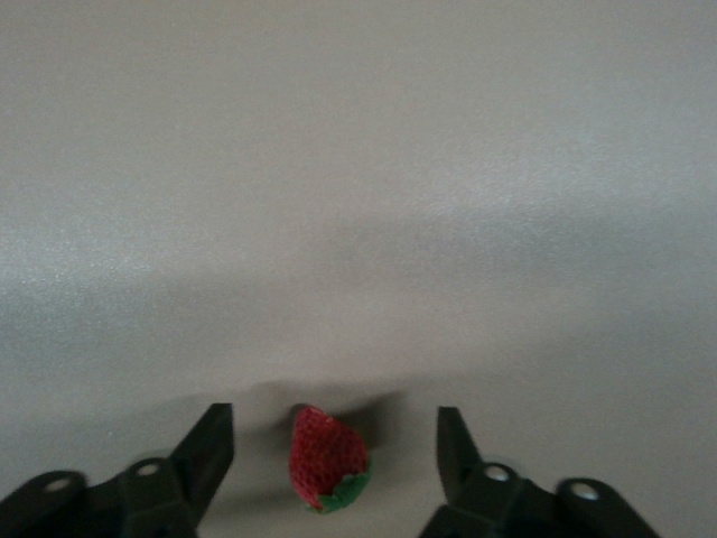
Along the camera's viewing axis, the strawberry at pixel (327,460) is 15 cm out.
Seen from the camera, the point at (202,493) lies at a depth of 13 cm.
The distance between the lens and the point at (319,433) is 15 cm.
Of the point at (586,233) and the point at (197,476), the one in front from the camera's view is the point at (197,476).
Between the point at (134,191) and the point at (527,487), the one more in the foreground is the point at (527,487).
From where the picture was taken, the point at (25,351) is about 16 cm away.
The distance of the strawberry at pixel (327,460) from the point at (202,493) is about 4 cm.
